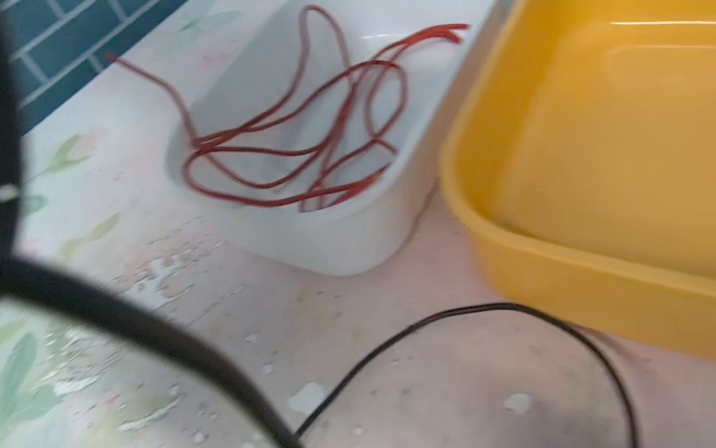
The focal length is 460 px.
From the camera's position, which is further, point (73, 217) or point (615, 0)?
point (73, 217)

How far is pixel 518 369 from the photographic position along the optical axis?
21.2 cm

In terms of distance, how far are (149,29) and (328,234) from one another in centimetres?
56.0

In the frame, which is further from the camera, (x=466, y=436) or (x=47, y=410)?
(x=47, y=410)

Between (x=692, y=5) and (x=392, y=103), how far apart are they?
192mm

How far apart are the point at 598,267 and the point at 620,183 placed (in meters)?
0.116

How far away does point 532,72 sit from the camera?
0.975 feet

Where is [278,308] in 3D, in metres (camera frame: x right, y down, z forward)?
(-0.047, 0.049, 0.270)

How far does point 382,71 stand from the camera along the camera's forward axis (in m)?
0.377

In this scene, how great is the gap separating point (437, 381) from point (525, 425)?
4.2 centimetres

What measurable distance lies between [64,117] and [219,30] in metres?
0.195

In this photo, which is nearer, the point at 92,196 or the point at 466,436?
the point at 466,436

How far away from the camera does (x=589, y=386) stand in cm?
20.0

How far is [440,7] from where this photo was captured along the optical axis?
0.376m

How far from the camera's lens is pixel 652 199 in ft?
0.808

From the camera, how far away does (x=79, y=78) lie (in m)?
0.594

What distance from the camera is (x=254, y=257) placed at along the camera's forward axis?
0.988 feet

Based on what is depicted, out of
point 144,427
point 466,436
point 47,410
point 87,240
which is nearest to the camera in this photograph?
point 466,436

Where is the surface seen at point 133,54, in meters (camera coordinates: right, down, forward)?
(-0.271, -0.188, 0.563)

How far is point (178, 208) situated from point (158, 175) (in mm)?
55

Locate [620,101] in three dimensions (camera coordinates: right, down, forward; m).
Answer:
(0.158, -0.068, 0.295)

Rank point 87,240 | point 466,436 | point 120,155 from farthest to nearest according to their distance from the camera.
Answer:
point 120,155 → point 87,240 → point 466,436

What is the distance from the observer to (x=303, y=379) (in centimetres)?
23.7
